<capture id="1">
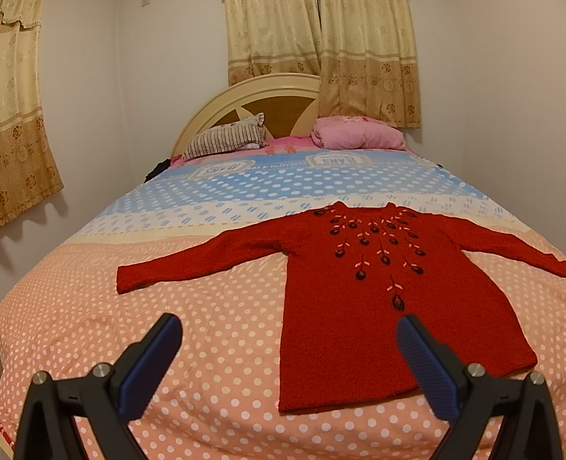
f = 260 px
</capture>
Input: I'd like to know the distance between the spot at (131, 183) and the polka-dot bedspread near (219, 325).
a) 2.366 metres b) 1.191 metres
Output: a)
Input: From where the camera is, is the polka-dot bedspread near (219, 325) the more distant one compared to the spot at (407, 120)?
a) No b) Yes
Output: a)
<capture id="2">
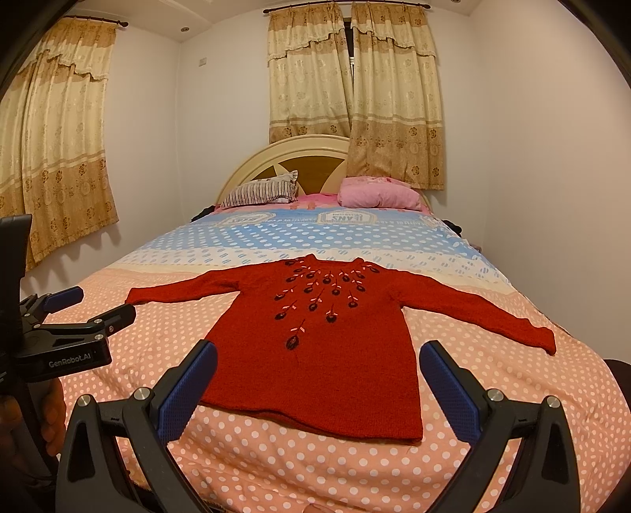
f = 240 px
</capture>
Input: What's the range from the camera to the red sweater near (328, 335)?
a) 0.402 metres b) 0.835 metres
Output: a)
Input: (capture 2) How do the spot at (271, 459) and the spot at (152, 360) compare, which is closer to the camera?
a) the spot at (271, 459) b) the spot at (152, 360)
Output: a)
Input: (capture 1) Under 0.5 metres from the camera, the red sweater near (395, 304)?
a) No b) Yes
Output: b)
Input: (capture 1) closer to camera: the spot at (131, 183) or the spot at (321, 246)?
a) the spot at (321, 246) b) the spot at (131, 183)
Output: a)
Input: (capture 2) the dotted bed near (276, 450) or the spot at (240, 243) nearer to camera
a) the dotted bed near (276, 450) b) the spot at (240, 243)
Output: a)
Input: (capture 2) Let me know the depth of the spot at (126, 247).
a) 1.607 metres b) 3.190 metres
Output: a)
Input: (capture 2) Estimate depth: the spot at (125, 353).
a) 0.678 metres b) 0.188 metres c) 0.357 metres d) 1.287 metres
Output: c)
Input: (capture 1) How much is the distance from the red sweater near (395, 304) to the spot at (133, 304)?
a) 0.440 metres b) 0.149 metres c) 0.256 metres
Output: a)
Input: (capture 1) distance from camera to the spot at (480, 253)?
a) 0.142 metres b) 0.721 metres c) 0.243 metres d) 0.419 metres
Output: d)
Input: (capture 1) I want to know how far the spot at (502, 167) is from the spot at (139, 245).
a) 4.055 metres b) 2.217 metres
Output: b)
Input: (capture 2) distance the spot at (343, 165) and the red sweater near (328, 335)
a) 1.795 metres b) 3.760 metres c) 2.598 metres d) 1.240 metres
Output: a)
